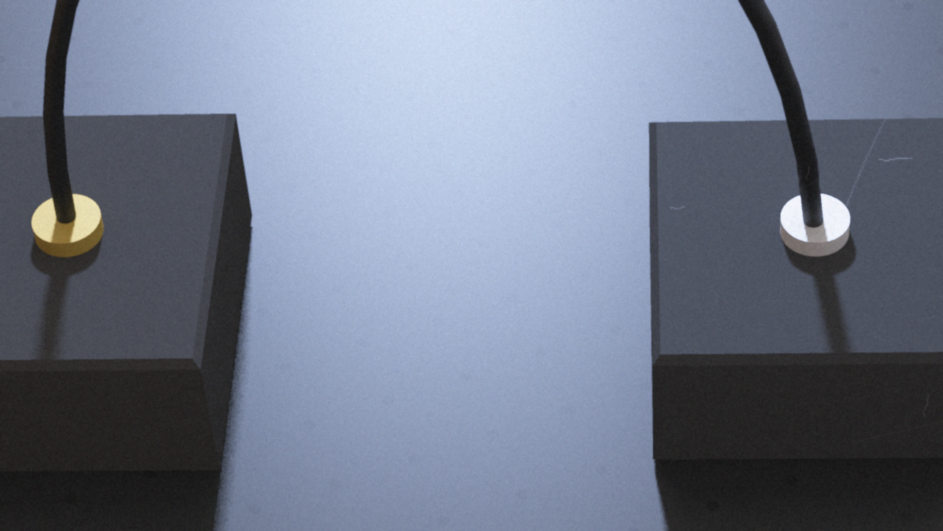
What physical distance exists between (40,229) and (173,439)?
6.4 centimetres

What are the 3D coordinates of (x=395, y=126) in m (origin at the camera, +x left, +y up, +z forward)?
(0.022, 0.040, 0.772)

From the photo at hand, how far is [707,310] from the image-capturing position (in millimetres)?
662

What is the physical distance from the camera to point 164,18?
810 millimetres

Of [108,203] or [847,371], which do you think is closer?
[847,371]

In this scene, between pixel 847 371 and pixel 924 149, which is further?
pixel 924 149

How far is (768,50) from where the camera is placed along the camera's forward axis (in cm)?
61.5

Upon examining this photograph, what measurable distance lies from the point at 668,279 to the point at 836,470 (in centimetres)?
6.5

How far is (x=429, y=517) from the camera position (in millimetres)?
673

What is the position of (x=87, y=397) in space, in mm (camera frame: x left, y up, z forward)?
(95, -33, 666)

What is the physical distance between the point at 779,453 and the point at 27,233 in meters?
0.200

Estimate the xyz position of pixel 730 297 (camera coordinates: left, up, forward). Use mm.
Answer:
(-64, -8, 665)

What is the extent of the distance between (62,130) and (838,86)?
0.234 meters

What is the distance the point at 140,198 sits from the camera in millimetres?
696

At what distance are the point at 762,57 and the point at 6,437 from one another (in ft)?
0.824

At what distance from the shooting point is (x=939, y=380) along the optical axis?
0.654 metres

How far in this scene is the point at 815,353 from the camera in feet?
2.135

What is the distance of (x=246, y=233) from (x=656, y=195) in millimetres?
119

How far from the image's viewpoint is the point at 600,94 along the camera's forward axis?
30.56 inches

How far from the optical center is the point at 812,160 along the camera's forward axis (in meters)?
0.649

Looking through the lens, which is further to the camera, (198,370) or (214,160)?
(214,160)
